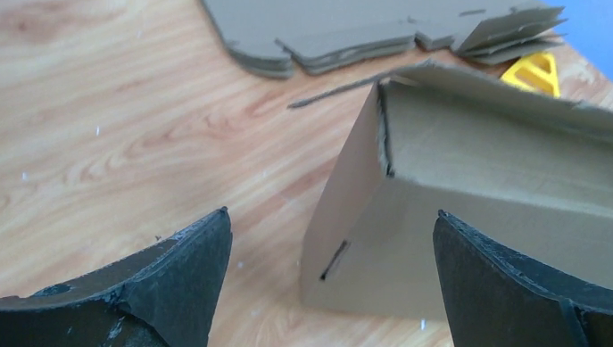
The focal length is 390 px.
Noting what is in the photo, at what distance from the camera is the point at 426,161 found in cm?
16.5

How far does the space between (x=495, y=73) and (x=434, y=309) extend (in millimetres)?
379

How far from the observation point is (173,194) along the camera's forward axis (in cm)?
33.9

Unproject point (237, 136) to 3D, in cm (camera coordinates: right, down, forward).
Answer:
(-6.6, -3.5, 38.1)

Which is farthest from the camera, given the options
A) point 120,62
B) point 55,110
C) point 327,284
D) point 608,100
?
point 608,100

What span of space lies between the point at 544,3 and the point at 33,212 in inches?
29.39

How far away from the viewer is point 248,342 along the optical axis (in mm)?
293

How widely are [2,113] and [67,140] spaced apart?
56 mm

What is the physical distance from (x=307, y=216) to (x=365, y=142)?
175 mm

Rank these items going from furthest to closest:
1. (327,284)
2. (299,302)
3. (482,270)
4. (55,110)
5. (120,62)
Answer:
(120,62)
(55,110)
(299,302)
(327,284)
(482,270)

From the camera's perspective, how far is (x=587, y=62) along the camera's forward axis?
60.0 cm

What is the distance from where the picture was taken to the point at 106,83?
378mm

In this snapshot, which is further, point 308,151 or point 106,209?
point 308,151

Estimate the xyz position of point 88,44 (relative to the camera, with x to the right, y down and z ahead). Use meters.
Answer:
(-0.214, -0.128, 0.396)

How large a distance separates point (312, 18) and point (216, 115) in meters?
0.190

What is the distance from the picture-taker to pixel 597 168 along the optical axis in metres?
0.184

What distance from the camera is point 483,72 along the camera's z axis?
1.703 feet

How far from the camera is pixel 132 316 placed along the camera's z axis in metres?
0.078

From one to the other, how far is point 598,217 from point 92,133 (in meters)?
0.375

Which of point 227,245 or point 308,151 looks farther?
point 308,151

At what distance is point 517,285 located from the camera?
3.12 inches

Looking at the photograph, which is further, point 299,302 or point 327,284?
point 299,302

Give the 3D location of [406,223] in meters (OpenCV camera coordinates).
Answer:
(0.049, 0.024, 0.185)
